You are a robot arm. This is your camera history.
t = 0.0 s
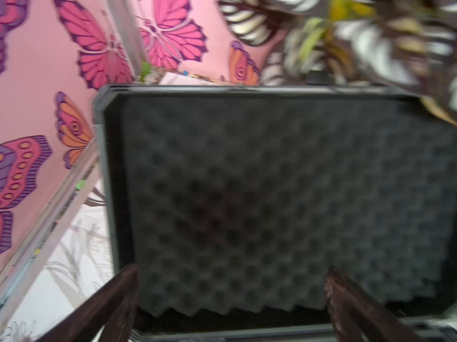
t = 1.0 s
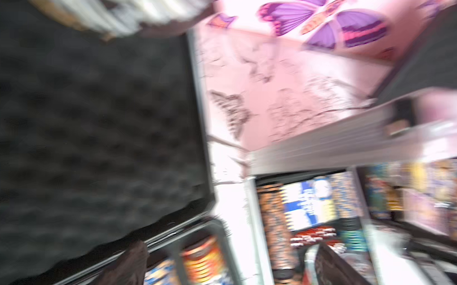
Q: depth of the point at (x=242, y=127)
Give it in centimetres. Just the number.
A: 32.9
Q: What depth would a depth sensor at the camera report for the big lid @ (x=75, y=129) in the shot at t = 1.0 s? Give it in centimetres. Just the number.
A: 15.1
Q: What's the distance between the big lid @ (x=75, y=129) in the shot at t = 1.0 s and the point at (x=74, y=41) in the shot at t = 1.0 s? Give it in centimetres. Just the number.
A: 6.1
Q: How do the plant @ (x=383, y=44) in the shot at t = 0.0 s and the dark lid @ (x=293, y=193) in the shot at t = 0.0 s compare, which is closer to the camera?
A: plant
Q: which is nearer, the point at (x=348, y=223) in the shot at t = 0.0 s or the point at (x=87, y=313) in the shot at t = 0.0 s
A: point at (x=87, y=313) in the shot at t = 0.0 s
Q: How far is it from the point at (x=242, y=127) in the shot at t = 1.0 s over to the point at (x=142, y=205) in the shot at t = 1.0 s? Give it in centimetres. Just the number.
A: 19.6
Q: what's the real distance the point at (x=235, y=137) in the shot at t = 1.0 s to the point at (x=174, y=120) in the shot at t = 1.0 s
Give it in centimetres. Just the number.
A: 15.2
